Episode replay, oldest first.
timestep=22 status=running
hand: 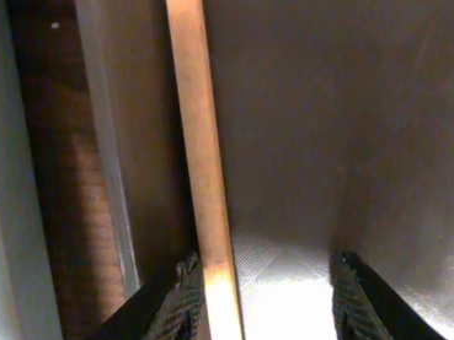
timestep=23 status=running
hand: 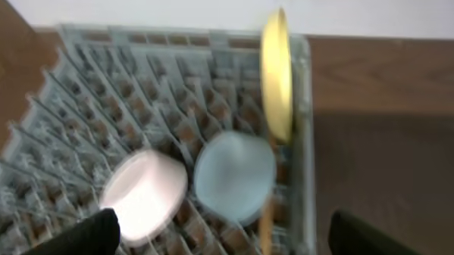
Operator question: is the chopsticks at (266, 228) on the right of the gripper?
yep
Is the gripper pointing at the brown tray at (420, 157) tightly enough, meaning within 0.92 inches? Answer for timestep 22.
nope
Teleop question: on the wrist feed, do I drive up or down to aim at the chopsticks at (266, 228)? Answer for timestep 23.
down
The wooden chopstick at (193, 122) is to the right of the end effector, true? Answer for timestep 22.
nope
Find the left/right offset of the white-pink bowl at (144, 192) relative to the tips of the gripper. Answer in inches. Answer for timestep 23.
3.4 left
